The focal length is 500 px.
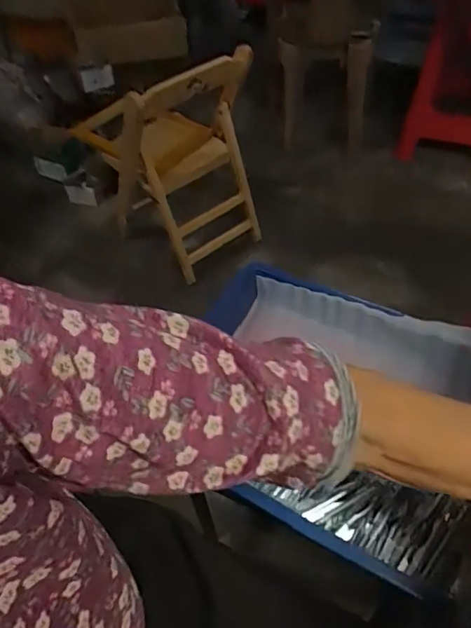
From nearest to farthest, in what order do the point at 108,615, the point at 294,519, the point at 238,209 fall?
the point at 108,615 < the point at 294,519 < the point at 238,209

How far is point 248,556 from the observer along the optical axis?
0.47 m

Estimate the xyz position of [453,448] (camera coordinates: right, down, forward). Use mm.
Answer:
(116, 72, 265)

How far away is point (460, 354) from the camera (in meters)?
0.59

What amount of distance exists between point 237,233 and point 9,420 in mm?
1623

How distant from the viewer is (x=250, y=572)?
0.47 meters

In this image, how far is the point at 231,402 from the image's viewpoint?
0.24m

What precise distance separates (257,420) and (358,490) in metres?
0.31

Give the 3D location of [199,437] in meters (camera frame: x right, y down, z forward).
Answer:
(-0.017, 0.057, 0.231)

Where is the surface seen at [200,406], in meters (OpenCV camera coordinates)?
(-0.016, 0.042, 0.229)

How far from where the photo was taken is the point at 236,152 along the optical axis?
1562mm

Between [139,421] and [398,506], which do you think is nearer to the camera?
[139,421]

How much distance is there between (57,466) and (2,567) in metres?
0.06

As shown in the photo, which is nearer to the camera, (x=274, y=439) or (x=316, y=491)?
(x=274, y=439)

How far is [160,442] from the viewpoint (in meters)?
0.22

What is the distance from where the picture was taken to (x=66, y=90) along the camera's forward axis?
7.635 feet

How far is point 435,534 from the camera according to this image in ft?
1.60

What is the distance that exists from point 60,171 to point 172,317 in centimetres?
214.3

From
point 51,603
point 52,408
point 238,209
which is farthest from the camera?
point 238,209

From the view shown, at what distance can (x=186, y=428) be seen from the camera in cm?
22.7

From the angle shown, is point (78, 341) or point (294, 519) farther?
point (294, 519)

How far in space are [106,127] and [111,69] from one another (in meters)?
0.68

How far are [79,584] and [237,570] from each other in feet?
0.77
